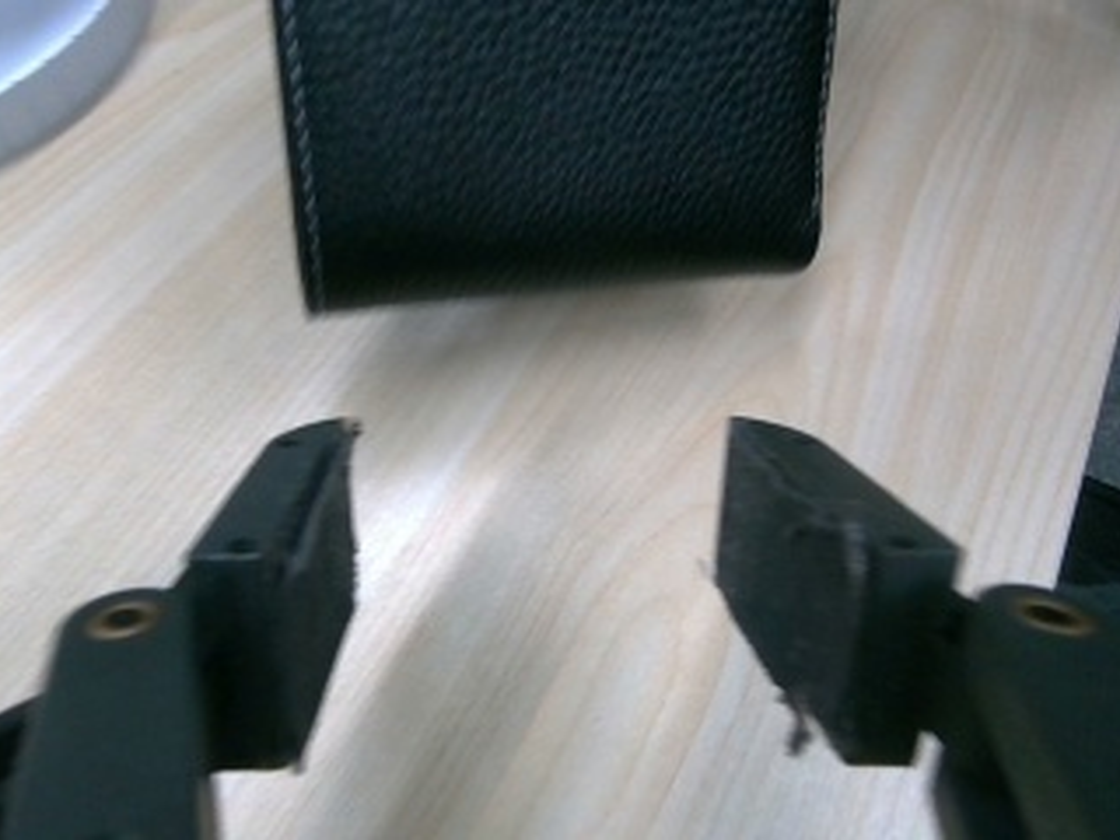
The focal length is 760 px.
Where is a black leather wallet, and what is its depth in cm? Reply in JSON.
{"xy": [554, 145], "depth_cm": 13.3}
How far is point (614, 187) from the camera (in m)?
0.137
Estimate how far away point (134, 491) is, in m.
0.147
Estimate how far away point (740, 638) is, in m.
0.139
